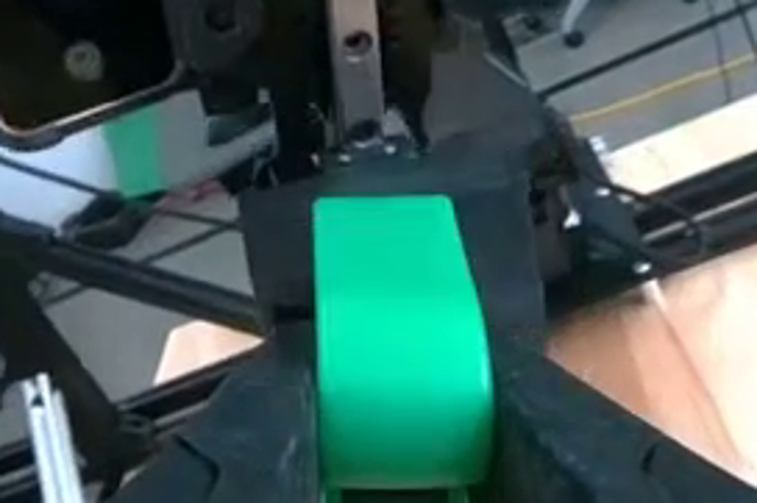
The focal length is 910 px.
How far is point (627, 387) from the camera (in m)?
0.530
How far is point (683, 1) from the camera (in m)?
3.081
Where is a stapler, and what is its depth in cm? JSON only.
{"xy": [399, 357], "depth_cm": 8.8}
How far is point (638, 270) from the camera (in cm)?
58.7
